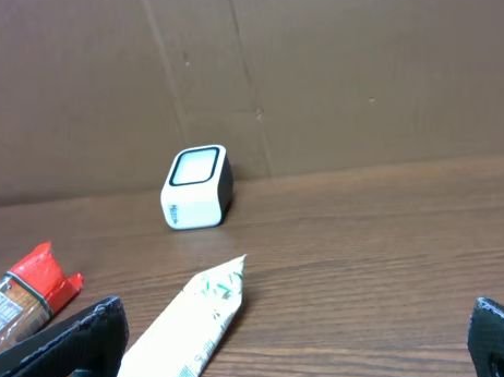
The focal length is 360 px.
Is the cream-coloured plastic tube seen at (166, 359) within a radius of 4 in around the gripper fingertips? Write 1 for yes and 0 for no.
0
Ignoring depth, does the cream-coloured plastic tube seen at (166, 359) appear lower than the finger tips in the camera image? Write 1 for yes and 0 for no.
1
